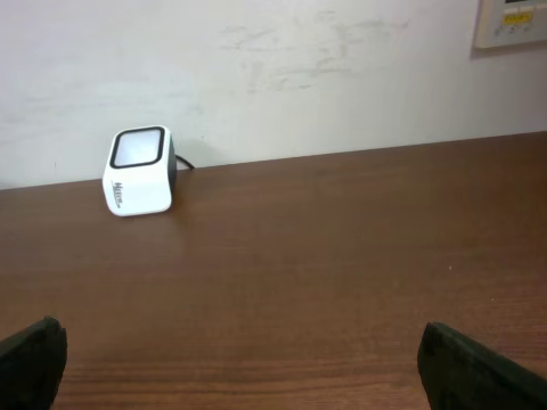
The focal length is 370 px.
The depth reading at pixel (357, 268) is 37.8 cm.
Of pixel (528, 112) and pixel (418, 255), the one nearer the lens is pixel (418, 255).
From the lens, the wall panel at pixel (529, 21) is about 54.5 cm away.
